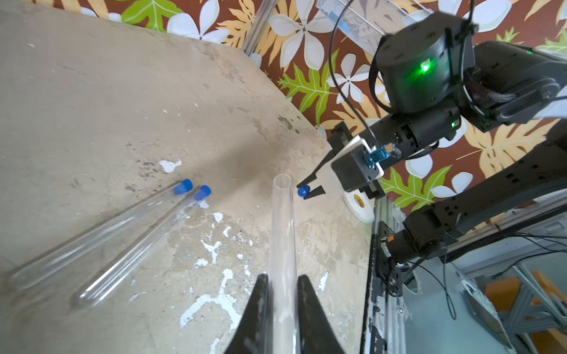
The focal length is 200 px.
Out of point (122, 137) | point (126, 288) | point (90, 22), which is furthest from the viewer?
point (90, 22)

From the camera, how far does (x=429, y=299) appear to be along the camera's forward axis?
19.63 inches

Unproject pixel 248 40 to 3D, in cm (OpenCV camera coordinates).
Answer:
(-13.2, -48.8, 77.2)

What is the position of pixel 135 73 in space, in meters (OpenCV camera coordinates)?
(-0.256, -0.165, 0.346)

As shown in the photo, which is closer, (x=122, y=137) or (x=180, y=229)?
(x=180, y=229)

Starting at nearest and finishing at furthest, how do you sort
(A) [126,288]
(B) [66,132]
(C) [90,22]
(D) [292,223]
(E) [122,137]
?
1. (D) [292,223]
2. (A) [126,288]
3. (B) [66,132]
4. (E) [122,137]
5. (C) [90,22]

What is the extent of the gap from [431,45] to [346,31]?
50.8cm

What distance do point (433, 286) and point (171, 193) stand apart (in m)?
0.686

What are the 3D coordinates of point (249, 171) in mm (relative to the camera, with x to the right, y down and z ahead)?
(-61, -6, 378)

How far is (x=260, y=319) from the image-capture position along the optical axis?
0.067 meters

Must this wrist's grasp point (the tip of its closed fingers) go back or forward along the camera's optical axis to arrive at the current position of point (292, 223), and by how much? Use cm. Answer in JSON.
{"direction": "forward", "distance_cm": 2.3}

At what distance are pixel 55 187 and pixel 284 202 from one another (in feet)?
0.766

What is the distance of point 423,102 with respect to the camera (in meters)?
0.202

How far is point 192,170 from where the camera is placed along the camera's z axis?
11.90 inches

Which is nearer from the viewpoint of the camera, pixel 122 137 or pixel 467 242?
pixel 122 137

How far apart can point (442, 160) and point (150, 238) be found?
2.579 ft

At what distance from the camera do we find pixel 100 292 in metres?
0.172

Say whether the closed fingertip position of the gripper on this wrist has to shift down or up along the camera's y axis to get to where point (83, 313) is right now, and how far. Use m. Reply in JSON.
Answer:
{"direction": "down", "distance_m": 0.055}

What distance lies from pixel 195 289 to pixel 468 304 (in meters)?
0.827

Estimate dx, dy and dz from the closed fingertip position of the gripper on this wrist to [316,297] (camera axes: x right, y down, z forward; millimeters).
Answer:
(13, -6, -18)

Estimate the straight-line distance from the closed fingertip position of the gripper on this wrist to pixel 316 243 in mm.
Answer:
295

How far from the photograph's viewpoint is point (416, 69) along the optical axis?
18.0 centimetres

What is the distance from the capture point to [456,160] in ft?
2.026

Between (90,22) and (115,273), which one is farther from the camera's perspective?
(90,22)

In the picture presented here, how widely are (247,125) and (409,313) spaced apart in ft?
1.696

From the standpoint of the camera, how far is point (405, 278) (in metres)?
0.475

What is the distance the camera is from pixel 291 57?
0.753 meters
